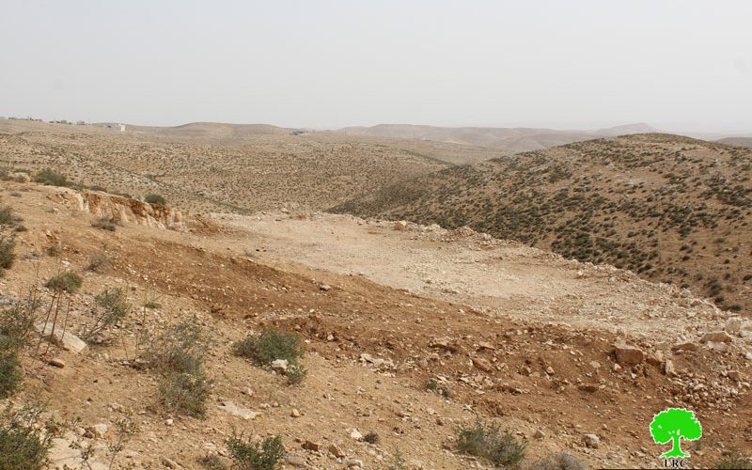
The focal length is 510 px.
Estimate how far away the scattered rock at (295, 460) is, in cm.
472.7
